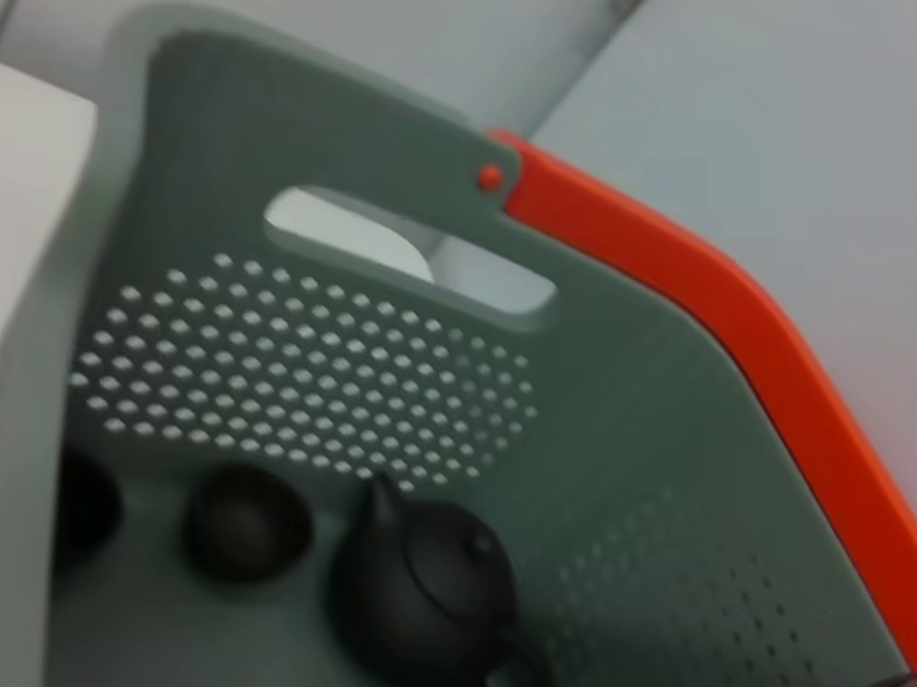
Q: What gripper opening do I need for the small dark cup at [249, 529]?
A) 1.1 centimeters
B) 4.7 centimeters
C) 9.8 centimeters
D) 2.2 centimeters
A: B)
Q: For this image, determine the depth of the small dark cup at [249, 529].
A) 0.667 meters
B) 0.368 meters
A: B)
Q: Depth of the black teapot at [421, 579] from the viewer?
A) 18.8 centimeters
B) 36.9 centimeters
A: B)
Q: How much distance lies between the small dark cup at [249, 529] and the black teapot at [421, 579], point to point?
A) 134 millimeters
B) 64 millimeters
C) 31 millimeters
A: B)
